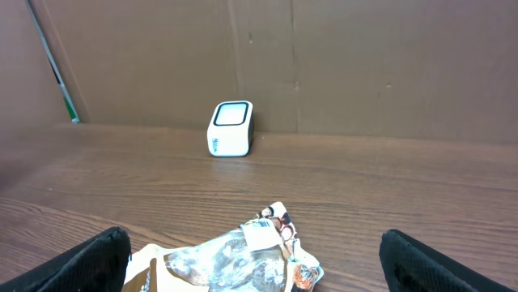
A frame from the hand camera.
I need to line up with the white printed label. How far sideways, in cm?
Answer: right by 0.5
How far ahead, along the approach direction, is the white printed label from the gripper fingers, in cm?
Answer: 16.6
